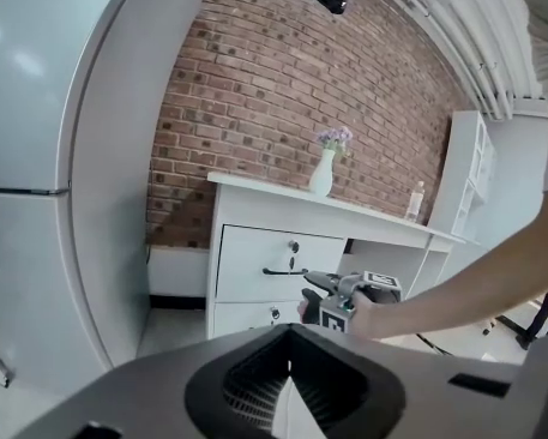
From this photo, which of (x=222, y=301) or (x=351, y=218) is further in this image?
(x=351, y=218)

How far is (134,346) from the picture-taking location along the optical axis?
51.9 cm

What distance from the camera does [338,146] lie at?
76.3 cm

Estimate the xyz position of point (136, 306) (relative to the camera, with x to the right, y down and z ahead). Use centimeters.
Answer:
(-56.5, 33.6, 59.5)

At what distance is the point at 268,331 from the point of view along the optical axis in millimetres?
93

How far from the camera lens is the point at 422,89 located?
41.10 inches

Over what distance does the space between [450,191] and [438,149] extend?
41.1 centimetres

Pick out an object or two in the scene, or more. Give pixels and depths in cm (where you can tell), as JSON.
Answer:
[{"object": "red brick wall", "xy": [268, 88], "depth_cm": 78.4}, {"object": "tall white cabinet", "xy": [16, 172]}]

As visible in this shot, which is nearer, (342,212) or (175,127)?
(342,212)

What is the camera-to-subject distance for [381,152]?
1076mm

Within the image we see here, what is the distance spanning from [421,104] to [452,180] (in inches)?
27.99

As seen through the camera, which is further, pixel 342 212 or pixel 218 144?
pixel 218 144

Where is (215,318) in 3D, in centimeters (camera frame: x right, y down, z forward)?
(-14.4, 23.4, 39.0)

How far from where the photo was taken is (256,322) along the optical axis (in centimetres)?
42.9

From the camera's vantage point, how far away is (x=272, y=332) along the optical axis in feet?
0.301

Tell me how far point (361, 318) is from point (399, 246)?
728 millimetres

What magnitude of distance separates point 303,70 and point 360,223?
0.867 meters

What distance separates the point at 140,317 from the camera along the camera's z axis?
0.642m
